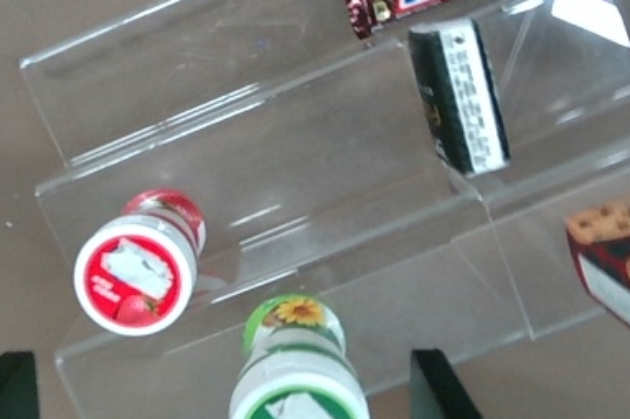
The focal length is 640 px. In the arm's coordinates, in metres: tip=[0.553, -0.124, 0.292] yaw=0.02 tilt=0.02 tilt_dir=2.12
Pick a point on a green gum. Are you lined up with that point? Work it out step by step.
Green gum: at (299, 418)
Where the gripper would land: (259, 164)
Error right in the image ~ 0.019 m
Error up in the image ~ -0.058 m
Image right, in the arm's axes = (cos(yaw), sin(yaw)) = (cos(0.02), sin(0.02)) = (1.000, 0.020)
Image up, in the arm's axes = (-sin(yaw), cos(yaw)) = (-0.020, 1.000)
Move = error right * image right + error up * image up = 0.019 * (1.000, 0.020) + (-0.058) * (-0.020, 1.000) = (0.020, -0.058) m
Goal = tip + move = (0.553, -0.124) + (0.020, -0.058) = (0.573, -0.182) m
Distance to move = sqrt(0.020**2 + (-0.058)**2) = 0.061 m
Lined up (within 0.02 m)? 0.061 >= 0.02, so no
